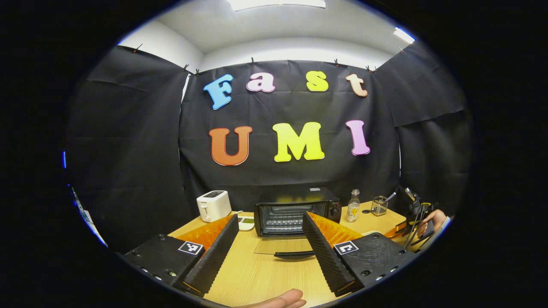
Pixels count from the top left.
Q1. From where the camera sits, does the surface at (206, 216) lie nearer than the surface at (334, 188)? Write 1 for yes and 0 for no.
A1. 1

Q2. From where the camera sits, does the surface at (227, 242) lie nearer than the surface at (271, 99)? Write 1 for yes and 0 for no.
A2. 1

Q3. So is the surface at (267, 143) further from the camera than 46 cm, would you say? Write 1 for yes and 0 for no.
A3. 1

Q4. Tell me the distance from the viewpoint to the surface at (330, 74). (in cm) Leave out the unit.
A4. 95.5

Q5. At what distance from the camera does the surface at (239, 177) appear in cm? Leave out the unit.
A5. 92.9

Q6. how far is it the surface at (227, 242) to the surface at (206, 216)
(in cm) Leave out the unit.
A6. 65.0

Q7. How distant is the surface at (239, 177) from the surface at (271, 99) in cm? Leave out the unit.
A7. 70.5

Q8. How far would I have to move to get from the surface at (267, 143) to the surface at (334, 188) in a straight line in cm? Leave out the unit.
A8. 61.5

